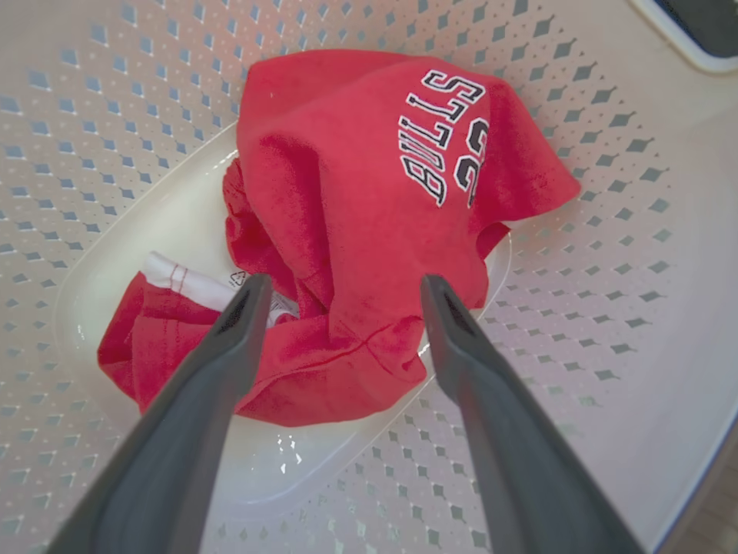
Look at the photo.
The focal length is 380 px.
How much is the distance from the spot at (541, 98) to the clothing near (364, 215)?
(A) 10.2 centimeters (B) 5.7 centimeters
=> A
farther from camera: the spot at (195, 282) than the clothing near (364, 215)?
(A) No (B) Yes
=> B
Roughly how far is the spot at (337, 100) from the spot at (626, 188) in the actual scene?
(A) 12.5 centimeters (B) 5.6 centimeters (C) 8.4 centimeters
=> A
Estimate depth: the spot at (541, 98).
(A) 16.8 centimeters (B) 10.4 centimeters
=> A
Depth to the spot at (218, 53), please.
(A) 33.0 centimeters (B) 15.5 centimeters
=> B
Between the spot at (361, 362) and the spot at (86, 248), what's closest to the camera?
(A) the spot at (361, 362) (B) the spot at (86, 248)
=> A
Now determine: the spot at (626, 188) or the spot at (337, 100), which is farther from the camera?
(A) the spot at (626, 188) (B) the spot at (337, 100)
=> A
Straight-line distance, the spot at (195, 282) to the spot at (361, 362)?
(A) 15.3 centimeters (B) 23.7 centimeters (C) 36.8 centimeters (D) 9.9 centimeters
=> D
